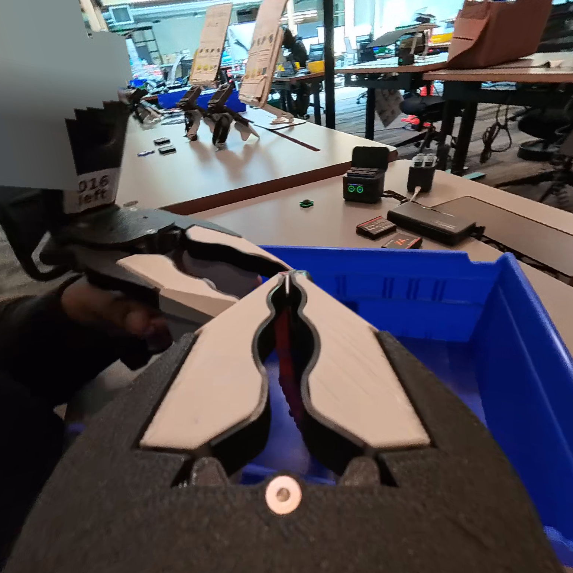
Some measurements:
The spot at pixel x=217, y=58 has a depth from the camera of 2.08 metres.
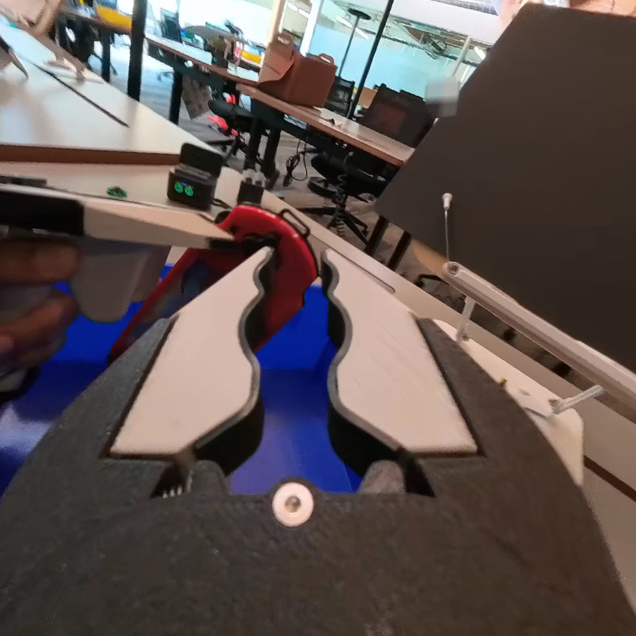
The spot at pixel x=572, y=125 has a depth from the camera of 0.34 metres.
